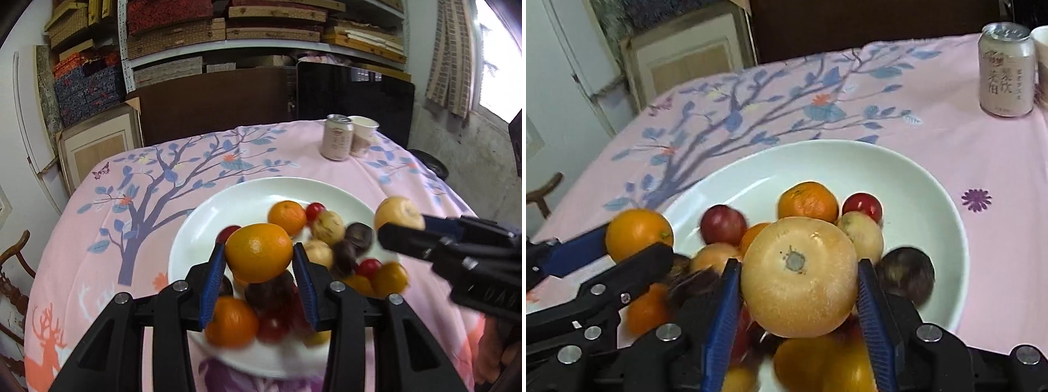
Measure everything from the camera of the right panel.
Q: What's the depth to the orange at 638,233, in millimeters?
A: 160 millimeters
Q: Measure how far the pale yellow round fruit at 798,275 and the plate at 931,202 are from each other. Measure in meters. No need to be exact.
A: 0.16 meters
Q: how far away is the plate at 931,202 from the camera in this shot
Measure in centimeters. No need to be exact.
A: 23 centimeters
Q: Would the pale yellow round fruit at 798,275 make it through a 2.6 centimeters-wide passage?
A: No
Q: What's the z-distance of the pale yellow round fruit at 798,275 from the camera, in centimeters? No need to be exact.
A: 10 centimeters
